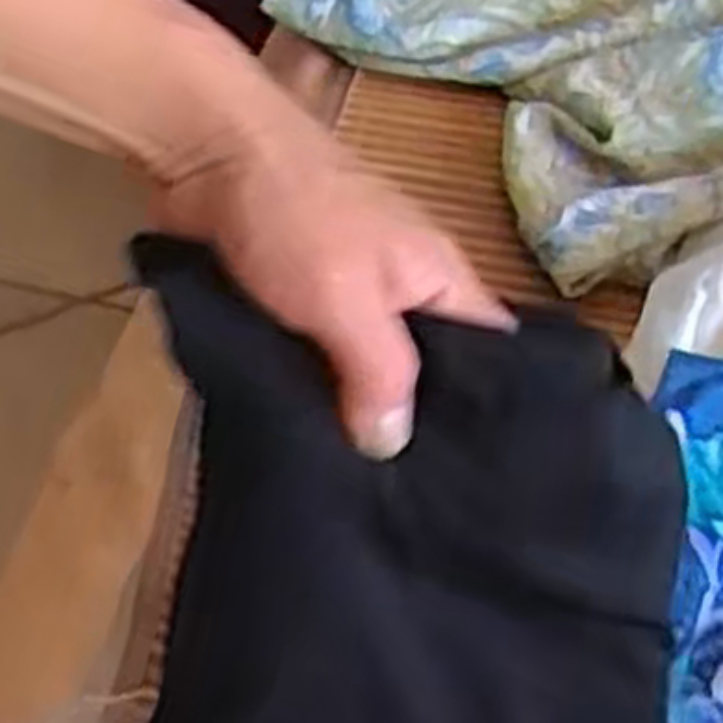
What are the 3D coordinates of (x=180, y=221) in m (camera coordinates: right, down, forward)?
(-0.049, -0.038, 0.387)

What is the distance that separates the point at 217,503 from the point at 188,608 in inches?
1.67

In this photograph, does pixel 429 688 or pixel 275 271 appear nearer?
pixel 275 271

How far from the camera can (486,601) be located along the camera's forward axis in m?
0.42

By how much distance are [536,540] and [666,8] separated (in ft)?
1.23

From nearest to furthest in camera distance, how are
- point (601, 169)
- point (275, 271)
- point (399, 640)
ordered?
point (275, 271)
point (399, 640)
point (601, 169)

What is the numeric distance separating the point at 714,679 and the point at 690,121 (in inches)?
10.93

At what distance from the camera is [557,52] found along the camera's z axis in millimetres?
688

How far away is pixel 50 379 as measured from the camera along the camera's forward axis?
118.8cm

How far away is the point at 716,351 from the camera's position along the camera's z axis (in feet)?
1.85

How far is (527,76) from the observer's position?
2.263 feet

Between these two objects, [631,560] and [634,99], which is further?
[634,99]

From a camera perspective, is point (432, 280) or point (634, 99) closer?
point (432, 280)

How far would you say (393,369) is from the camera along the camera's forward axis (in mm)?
373

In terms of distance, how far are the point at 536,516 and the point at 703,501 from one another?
156 millimetres

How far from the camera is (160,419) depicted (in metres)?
0.64

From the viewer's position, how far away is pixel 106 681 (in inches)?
21.34

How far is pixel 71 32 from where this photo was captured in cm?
36.4

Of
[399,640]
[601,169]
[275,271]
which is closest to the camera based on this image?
[275,271]

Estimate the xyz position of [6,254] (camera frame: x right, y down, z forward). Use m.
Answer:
(-0.327, -0.098, 1.309)

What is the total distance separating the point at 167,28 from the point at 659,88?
1.152 feet

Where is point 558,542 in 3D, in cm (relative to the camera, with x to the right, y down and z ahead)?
(5.8, 5.3, 41.5)

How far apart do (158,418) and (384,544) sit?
0.833 ft
